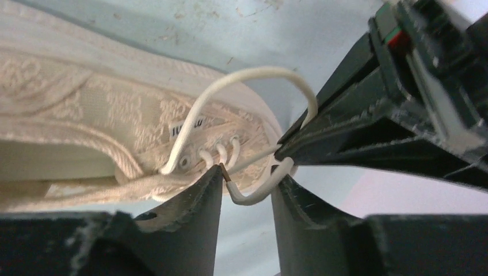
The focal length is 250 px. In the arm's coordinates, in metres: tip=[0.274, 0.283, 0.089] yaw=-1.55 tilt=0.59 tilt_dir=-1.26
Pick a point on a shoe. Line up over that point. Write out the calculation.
Shoe: at (99, 97)
Spot straight below the gripper: (220, 140)
Gap right in the image ≈ -0.057 m
Gap up in the image ≈ 0.059 m
Image right, in the arm's axes = (cos(yaw), sin(yaw)) = (cos(-1.55), sin(-1.55)) = (0.021, -1.000)
Image up, in the arm's axes = (-sin(yaw), cos(yaw)) = (1.000, 0.021)
Move = gap right * image right + gap up * image up = -0.057 * (0.021, -1.000) + 0.059 * (1.000, 0.021) = (0.058, 0.058) m
Goal = tip + move = (0.274, 0.283) + (0.058, 0.058) = (0.332, 0.341) m
Distance to move = sqrt(0.058^2 + 0.058^2) = 0.082 m
Lined up before the move (within 0.02 m)? 0.082 >= 0.02, so no
